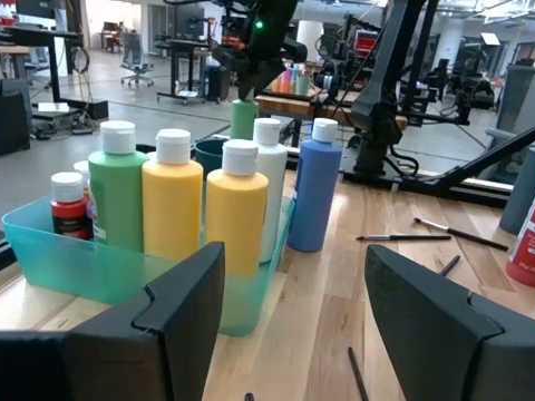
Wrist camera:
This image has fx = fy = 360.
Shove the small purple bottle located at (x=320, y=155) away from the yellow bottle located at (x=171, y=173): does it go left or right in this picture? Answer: Right.
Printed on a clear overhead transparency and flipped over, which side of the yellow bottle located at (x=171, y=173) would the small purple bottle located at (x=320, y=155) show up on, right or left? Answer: Left.
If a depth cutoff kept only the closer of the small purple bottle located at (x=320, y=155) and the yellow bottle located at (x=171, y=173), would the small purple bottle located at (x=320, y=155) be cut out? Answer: Yes.
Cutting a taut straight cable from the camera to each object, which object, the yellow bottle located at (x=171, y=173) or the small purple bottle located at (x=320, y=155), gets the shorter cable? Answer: The yellow bottle.
